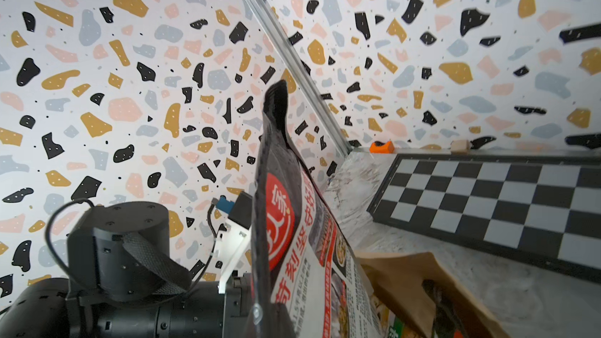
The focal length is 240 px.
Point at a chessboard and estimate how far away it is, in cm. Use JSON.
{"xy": [529, 210], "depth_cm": 37.8}
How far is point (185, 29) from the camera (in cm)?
56.3
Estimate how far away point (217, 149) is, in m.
0.633
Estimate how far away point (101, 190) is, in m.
0.513
